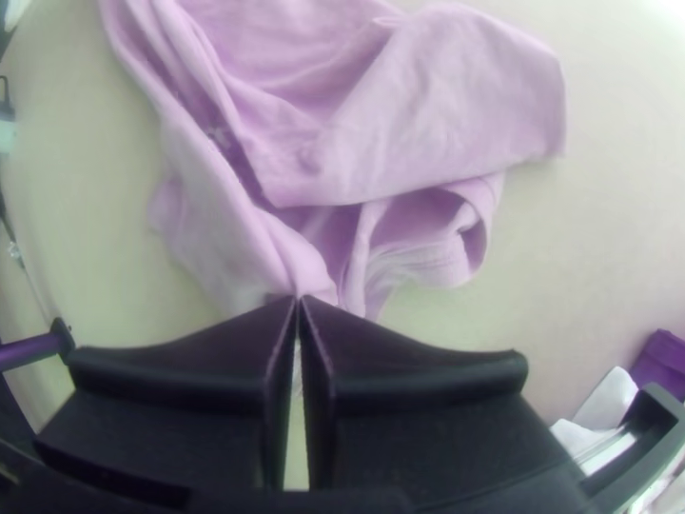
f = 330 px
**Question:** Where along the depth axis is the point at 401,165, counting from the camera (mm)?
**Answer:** 143

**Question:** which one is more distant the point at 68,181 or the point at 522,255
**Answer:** point at 68,181

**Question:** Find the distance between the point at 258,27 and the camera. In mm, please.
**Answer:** 166

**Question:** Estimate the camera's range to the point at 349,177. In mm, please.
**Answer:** 150

